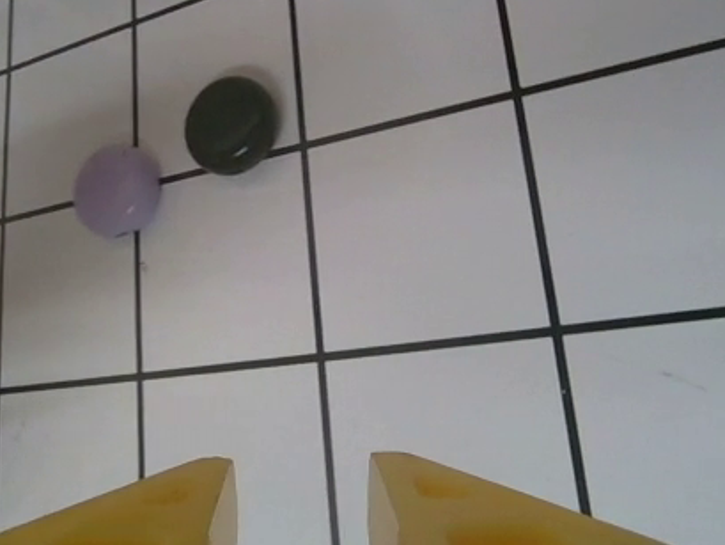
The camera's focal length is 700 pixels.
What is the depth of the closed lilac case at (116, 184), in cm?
36.5
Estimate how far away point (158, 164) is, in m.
0.374
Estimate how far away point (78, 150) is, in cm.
40.3
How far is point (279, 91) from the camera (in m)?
0.349
